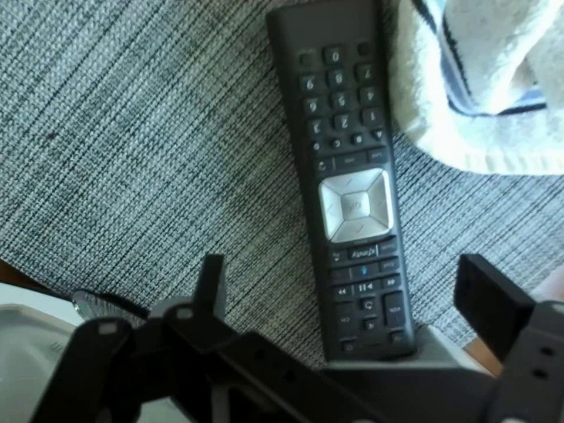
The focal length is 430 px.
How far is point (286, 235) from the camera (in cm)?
24.2
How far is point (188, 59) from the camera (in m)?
0.21
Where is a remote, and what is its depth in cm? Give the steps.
Position in the image: (305, 177)
Edges: (300, 187), (394, 174)
Apparent size = sqrt((394 - 300)**2 + (187 - 174)**2) = 95 px
Actual size ~ 4.6 cm
Depth = focal length * actual size / apparent size = 430 * 4.6 / 95 = 20.8 cm
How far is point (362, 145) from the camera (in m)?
0.20
